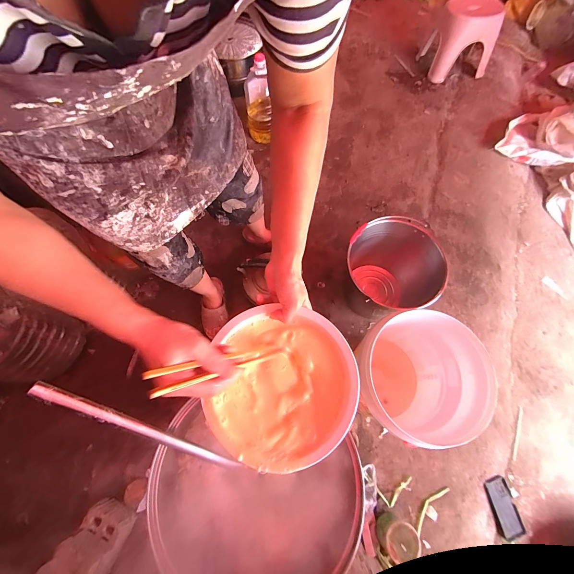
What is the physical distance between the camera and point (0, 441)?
0.852m

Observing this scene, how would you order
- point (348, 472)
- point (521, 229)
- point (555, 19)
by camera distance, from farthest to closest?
point (555, 19)
point (521, 229)
point (348, 472)

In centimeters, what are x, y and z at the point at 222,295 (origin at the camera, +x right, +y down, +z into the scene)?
(-24.5, 3.4, 104.3)

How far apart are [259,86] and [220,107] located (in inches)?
31.99

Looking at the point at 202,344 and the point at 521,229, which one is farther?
the point at 521,229

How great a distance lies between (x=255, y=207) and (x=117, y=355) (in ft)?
2.589

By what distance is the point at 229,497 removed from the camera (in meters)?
0.441

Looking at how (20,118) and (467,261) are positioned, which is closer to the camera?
(20,118)

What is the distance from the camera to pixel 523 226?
128.2cm

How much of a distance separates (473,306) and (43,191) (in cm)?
131.3

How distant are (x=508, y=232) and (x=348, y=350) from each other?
1307mm

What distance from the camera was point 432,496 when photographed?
84.0 centimetres

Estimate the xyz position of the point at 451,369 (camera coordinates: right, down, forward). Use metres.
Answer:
(0.454, 0.227, 0.753)

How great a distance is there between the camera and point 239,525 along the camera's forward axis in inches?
16.22

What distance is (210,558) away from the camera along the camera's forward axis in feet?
1.258

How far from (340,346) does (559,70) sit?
7.755 feet

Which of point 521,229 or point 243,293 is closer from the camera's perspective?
point 243,293

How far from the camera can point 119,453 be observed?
2.912 feet

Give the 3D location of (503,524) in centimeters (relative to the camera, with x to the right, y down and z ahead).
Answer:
(67.9, 74.5, 85.6)

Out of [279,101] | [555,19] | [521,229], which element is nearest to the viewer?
[279,101]

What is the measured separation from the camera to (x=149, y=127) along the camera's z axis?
0.430 metres

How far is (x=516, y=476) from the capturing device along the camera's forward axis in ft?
2.995

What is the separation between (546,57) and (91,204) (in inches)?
103.66
